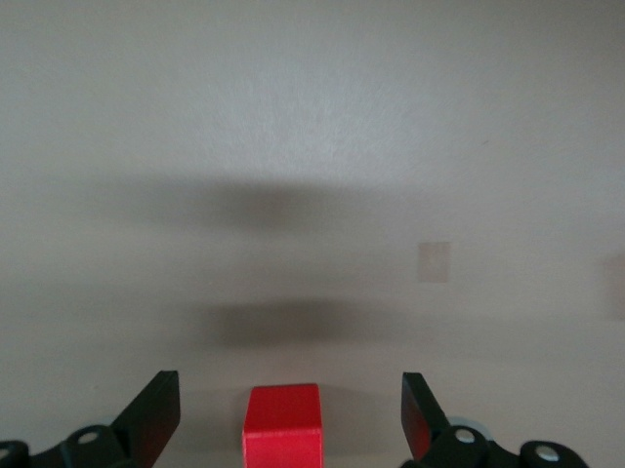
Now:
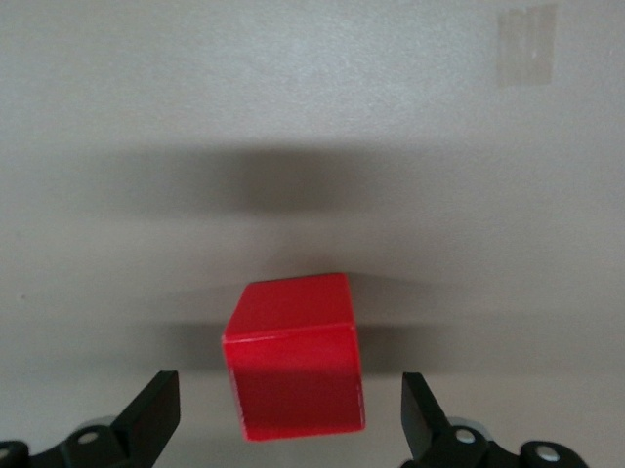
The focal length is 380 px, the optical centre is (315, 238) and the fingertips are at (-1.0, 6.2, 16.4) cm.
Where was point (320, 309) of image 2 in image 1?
[301, 415]
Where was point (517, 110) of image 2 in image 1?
[428, 295]
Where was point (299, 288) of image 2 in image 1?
[287, 395]
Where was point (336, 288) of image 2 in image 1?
[311, 396]
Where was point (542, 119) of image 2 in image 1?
[442, 300]
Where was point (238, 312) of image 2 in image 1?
[249, 412]
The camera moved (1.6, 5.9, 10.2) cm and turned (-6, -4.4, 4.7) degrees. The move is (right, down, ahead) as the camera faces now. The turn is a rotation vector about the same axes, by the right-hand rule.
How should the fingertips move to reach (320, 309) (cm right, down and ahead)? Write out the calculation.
Match in image 1: (301, 415)
Lens distortion: small
Without the rotation = (301, 415) rotated by (6, 4.4, -4.7) degrees = (343, 368)
Disparity in y = 368 − 309 = 59 px
Pixels from centre = 368 − 238 = 130 px
Depth = (focal length × move down − pixels from centre × move ahead) / disparity = (380 × 5.9 − 130 × 10.2) / 59 = (2242 − 1326) / 59 = 916 / 59 = 15.5 cm
Right of the camera = (x − centre x) × depth / focal length = (320 − 315) × 15.5 / 380 = 0.2 cm
Down from the camera = (y − centre y) × depth / focal length = (309 − 238) × 15.5 / 380 = 2.9 cm
From the fingertips = (right, down, depth) − fingertips = (0.2, 2.9, 15.5) − (-1.0, 6.2, 16.4) = (1.2, -3.3, -0.9) cm
Between the fingers? no
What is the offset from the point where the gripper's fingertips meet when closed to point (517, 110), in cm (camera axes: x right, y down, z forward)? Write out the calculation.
Match in image 1: (428, 295)
Lens distortion: small
Without the rotation = (428, 295) rotated by (6, 4.4, -4.7) degrees = (462, 245)
Disparity in y = 245 − 110 = 135 px
Pixels from centre = 245 − 238 = 7 px
Depth = (focal length × move down − pixels from centre × move ahead) / disparity = (380 × 5.9 − 7 × 10.2) / 135 = (2242 − 71.4) / 135 = 2170.6 / 135 = 16.1 cm
Right of the camera = (x − centre x) × depth / focal length = (517 − 315) × 16.1 / 380 = 8.6 cm
Down from the camera = (y − centre y) × depth / focal length = (110 − 238) × 16.1 / 380 = -5.4 cm
From the fingertips = (right, down, depth) − fingertips = (8.6, -5.4, 16.1) − (-1.0, 6.2, 16.4) = (9.6, -11.6, -0.3) cm
Between the fingers? no
